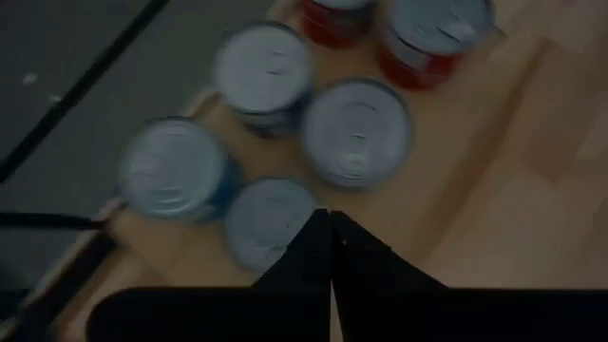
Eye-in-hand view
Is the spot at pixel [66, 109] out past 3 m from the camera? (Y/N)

N.

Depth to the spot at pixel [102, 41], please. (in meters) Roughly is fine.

Approximately 1.31 m.

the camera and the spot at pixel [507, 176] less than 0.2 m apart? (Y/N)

N.

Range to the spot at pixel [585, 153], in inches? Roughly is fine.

Approximately 13 in.

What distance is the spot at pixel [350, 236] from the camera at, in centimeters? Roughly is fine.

Approximately 8 cm.

